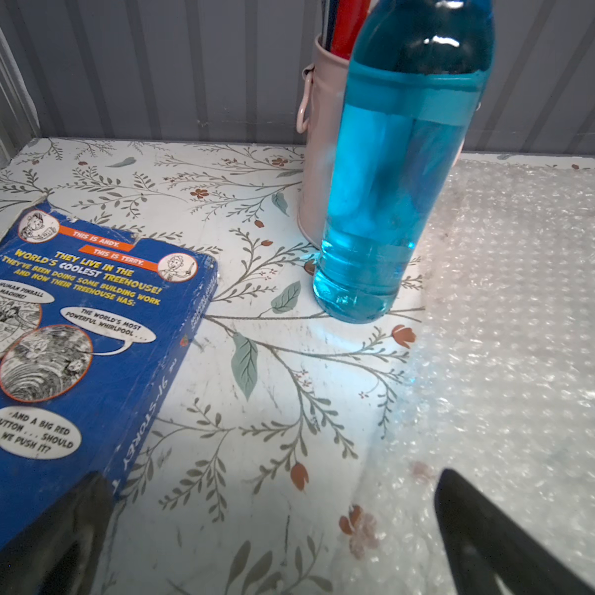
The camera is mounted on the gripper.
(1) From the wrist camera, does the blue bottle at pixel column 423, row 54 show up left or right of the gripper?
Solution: right
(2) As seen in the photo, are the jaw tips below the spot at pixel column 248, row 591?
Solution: no
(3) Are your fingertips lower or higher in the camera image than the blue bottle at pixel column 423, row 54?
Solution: lower
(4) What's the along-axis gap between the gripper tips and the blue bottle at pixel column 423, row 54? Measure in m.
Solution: 0.079
